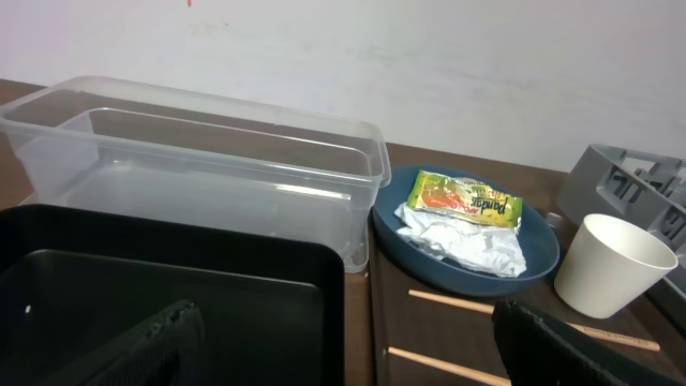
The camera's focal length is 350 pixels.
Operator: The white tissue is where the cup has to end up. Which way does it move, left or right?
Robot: left
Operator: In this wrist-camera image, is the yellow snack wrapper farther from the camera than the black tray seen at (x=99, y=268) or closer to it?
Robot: farther
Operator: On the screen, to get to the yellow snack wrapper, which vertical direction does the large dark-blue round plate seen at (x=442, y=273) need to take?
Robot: up
